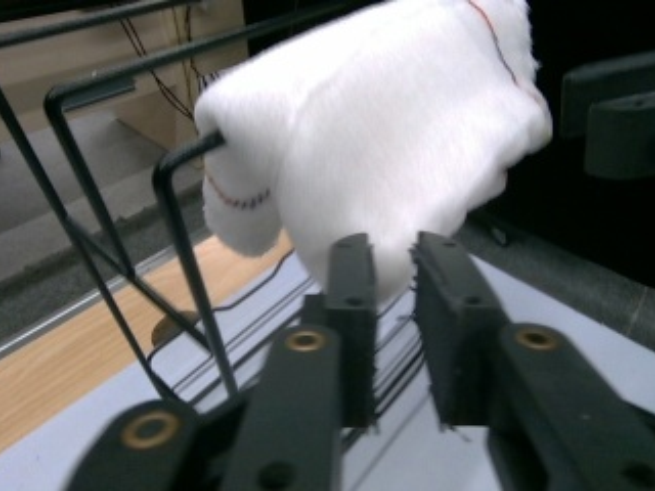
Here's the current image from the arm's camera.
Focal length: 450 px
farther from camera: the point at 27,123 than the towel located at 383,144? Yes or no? yes
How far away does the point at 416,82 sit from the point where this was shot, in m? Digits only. 0.125
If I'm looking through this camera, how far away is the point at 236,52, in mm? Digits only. 1544
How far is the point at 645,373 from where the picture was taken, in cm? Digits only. 35.5
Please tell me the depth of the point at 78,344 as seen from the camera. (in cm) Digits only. 39.7
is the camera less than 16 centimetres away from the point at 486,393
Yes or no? yes
